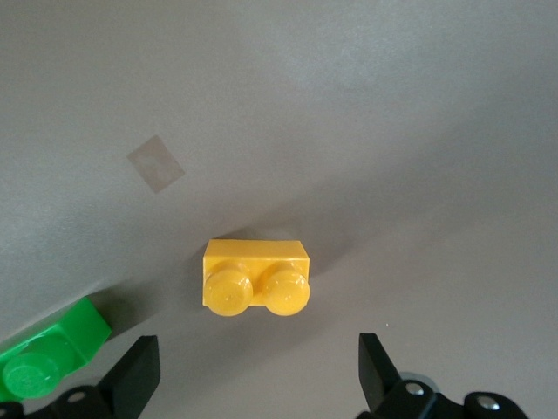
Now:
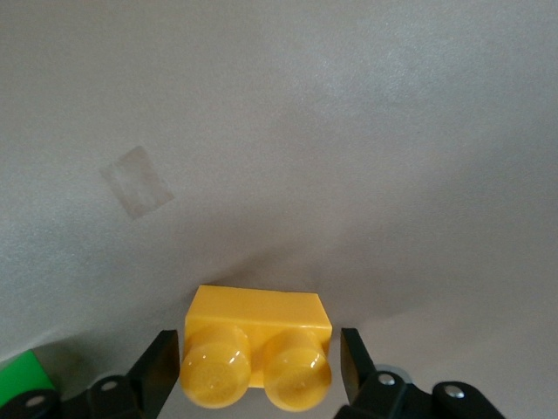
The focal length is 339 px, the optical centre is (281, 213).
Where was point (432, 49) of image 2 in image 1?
[376, 45]
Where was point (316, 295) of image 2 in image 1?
[298, 241]
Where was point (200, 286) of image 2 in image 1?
[210, 240]
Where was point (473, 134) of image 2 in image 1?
[412, 110]
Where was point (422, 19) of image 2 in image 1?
[366, 22]
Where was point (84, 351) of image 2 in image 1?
[125, 295]
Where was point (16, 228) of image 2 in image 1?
[67, 204]
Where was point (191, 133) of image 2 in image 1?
[194, 122]
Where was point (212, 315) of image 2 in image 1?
[222, 255]
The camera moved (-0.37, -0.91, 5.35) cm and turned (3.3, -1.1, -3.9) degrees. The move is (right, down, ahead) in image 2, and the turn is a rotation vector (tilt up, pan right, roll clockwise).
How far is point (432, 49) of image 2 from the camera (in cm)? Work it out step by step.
Match in image 1: (376, 45)
Lens distortion: small
Without the rotation = (376, 45) rotated by (-3.3, 1.1, 3.9) degrees = (391, 75)
Shift in x = 391 - 432 = -41 px
Pixels from centre = 391 - 281 = 110 px
Depth = (focal length × move right - pixels from centre × move ahead) / shift = (339 × (-0.37) - 110 × 5.35) / (-41) = (-125.43 - 588.5) / (-41) = -713.93 / (-41) = 17.4 cm
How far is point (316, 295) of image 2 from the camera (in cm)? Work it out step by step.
Match in image 1: (298, 241)
Lens distortion: small
Without the rotation = (298, 241) rotated by (-3.3, 1.1, 3.9) degrees = (302, 262)
Shift in y = 262 - 295 = -33 px
Pixels from centre = 262 - 213 = 49 px
Depth = (focal length × move down - pixels from centre × move ahead) / shift = (339 × (-0.91) - 49 × 5.35) / (-33) = (-308.49 - 262.15) / (-33) = -570.64 / (-33) = 17.3 cm
